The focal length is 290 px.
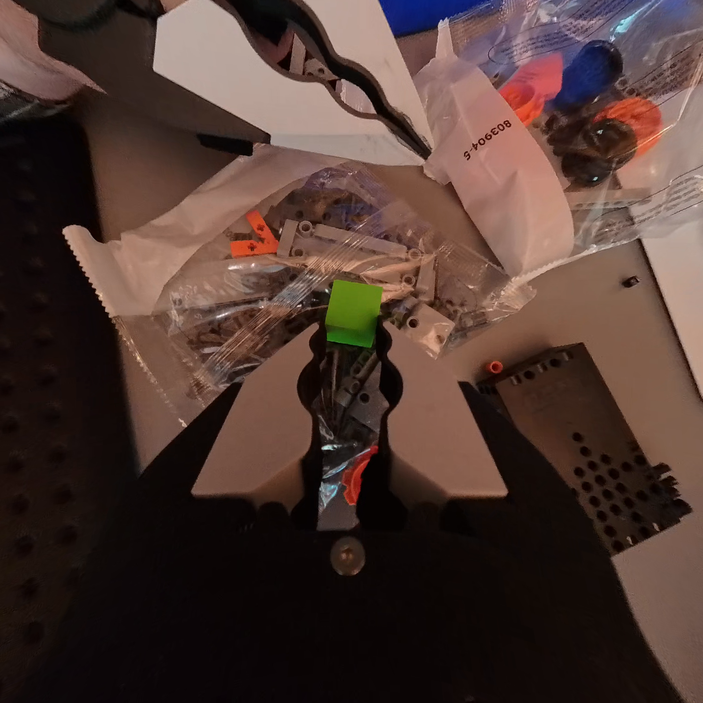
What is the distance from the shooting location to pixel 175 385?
18.4 cm

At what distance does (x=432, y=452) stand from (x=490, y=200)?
16.7 centimetres

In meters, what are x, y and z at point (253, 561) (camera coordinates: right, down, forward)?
(-0.016, 0.034, 0.048)

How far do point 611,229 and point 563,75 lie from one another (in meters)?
0.111

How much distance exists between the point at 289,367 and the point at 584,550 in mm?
84

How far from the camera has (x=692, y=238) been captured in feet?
0.633

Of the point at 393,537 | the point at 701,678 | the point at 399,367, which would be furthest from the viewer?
the point at 701,678

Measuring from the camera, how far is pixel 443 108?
7.07 inches

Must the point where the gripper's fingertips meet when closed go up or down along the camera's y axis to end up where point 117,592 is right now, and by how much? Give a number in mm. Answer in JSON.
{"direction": "down", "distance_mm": 54}

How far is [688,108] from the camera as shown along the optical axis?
163 millimetres

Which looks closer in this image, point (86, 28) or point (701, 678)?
point (86, 28)

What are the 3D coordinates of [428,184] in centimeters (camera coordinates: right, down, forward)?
(5.3, -11.4, 20.2)

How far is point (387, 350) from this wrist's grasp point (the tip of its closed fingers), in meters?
0.047

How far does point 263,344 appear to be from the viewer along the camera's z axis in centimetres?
16.8

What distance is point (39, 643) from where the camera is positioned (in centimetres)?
15.1

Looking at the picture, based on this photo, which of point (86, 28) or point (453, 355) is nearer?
point (86, 28)

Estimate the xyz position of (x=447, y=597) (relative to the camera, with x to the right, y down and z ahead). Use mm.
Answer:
(15, 37, 45)

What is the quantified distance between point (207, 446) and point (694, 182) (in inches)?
11.29

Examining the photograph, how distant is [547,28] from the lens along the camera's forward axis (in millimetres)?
192

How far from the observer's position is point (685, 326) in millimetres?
186

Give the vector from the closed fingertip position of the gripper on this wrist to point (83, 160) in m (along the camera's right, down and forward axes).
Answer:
(-0.180, -0.113, 0.045)

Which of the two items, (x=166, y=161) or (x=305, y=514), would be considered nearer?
(x=305, y=514)

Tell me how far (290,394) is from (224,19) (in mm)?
121

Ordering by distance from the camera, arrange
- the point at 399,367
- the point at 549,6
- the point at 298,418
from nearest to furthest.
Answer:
the point at 298,418 < the point at 399,367 < the point at 549,6

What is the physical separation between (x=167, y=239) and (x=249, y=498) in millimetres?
163

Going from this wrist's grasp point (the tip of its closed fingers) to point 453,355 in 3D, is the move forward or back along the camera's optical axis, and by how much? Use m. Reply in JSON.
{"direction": "forward", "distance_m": 0.036}

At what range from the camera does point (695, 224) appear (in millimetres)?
194
